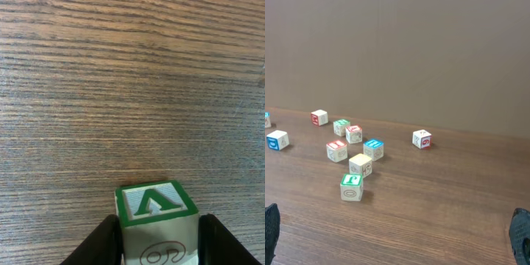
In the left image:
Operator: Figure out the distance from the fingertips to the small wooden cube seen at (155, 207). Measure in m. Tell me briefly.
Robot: I'd put it at 0.008 m.
